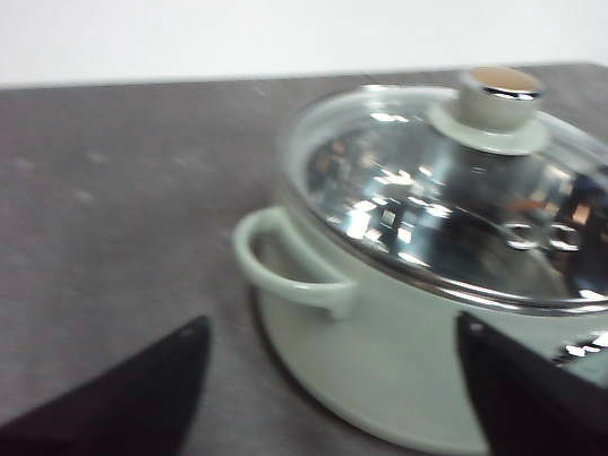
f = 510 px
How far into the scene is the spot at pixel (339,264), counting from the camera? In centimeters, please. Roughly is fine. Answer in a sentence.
Relative to the camera, the spot at pixel (339,264) sits at a depth of 25 cm.
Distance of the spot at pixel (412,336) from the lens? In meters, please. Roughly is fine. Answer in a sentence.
From where the picture was taken, the spot at pixel (412,336) is about 0.24 m away.
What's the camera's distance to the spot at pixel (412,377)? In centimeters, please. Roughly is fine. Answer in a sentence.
The depth of the spot at pixel (412,377) is 25 cm.
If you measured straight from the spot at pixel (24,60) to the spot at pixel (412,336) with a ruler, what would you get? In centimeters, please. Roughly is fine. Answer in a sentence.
Between the spot at pixel (24,60) and the spot at pixel (412,336), the distance is 62 cm.
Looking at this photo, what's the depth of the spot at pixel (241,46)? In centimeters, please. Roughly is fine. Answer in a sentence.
The spot at pixel (241,46) appears at a camera distance of 74 cm.
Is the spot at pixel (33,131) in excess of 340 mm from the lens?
Yes.
